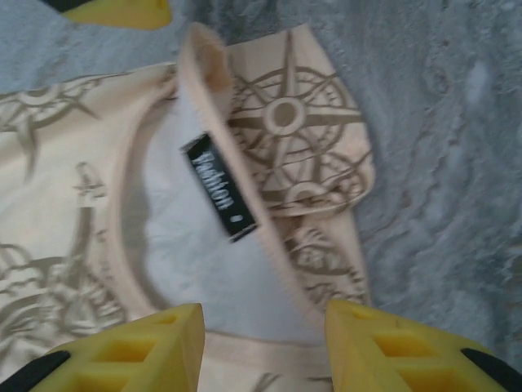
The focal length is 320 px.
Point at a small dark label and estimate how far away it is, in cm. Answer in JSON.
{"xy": [221, 186], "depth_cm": 14.4}
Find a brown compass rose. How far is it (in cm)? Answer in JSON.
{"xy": [286, 115], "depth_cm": 17.9}
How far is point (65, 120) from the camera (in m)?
0.174
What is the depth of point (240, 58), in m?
0.203
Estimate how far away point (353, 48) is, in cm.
21.1
